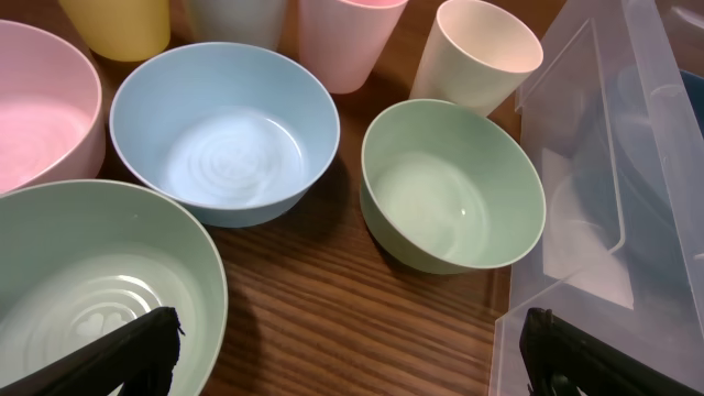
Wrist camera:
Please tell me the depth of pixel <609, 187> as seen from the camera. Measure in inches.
6.4in.
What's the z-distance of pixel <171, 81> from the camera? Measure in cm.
21.6cm.
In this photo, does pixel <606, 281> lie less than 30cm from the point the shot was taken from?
Yes.
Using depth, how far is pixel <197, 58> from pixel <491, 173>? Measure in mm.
210mm.
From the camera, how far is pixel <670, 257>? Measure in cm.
11.4cm.
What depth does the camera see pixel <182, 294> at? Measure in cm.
18.4cm.
